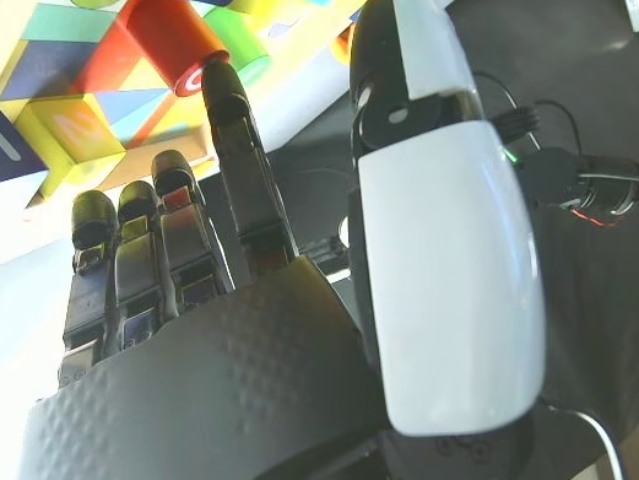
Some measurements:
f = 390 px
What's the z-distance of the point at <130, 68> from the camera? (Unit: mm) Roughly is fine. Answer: 155 millimeters
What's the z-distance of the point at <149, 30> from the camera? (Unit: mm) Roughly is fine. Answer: 127 millimeters
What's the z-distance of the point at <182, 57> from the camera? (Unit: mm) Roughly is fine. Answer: 125 millimeters
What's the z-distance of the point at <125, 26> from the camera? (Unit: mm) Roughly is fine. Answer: 132 millimeters
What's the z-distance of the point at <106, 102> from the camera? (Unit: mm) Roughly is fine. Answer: 162 millimeters
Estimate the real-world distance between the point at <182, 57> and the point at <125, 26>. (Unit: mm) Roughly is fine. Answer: 28 millimeters
